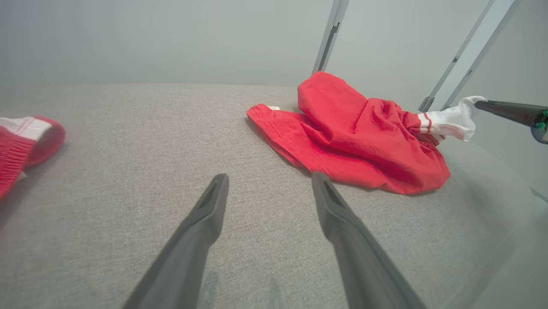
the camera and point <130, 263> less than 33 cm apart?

Yes

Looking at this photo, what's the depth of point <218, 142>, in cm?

25.3 cm

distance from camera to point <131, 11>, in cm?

50.1 cm

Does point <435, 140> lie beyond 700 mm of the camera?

No

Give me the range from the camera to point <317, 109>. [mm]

304 mm

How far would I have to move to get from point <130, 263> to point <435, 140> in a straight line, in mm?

406 mm

